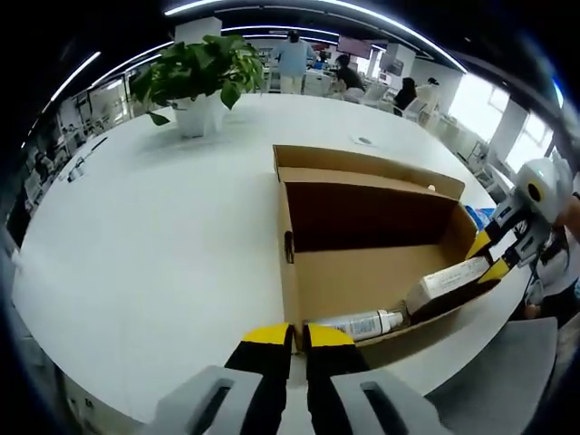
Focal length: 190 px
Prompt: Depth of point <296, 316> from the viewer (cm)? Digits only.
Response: 11.2

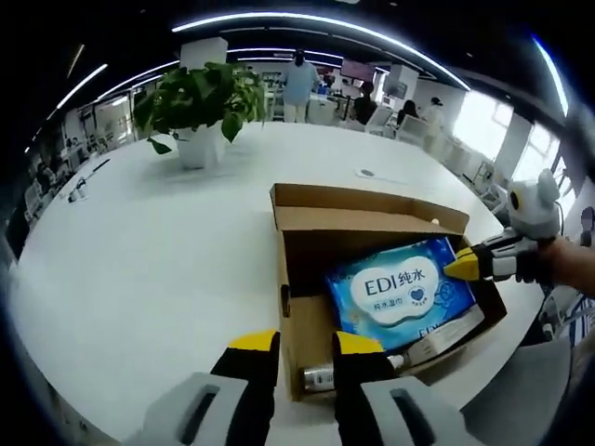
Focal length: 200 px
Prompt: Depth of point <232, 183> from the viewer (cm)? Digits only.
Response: 40.9

